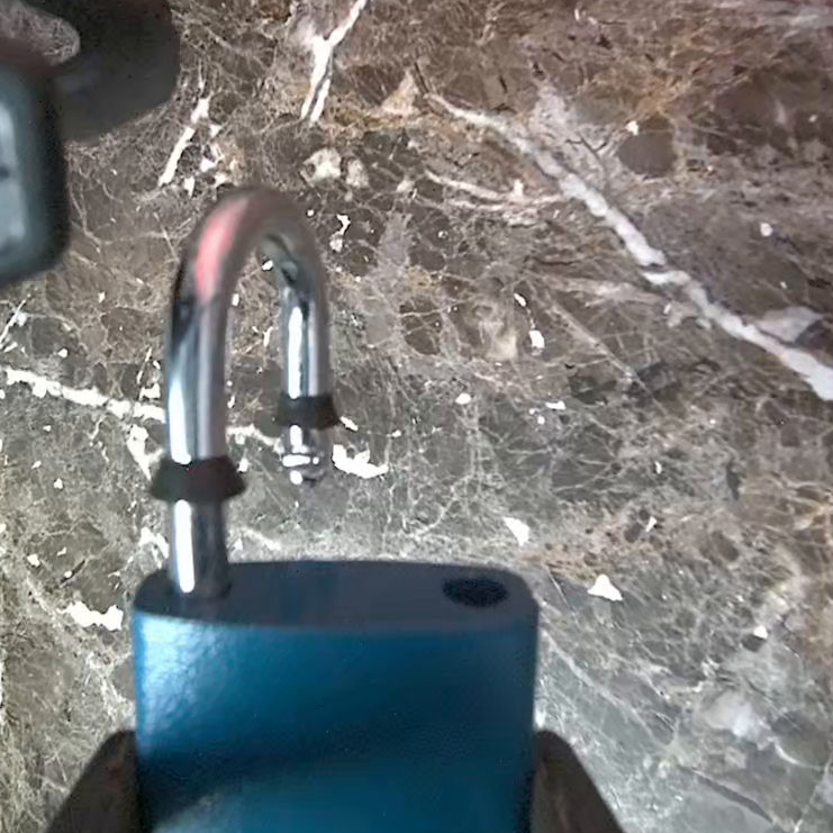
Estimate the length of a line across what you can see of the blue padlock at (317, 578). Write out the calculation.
Actual span ≈ 4.2 cm
Endpoints: (147, 578), (518, 578)
Span in pixels = 518 - 147 = 371 px
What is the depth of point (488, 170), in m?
0.25
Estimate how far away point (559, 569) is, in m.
0.22
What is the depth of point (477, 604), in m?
0.09
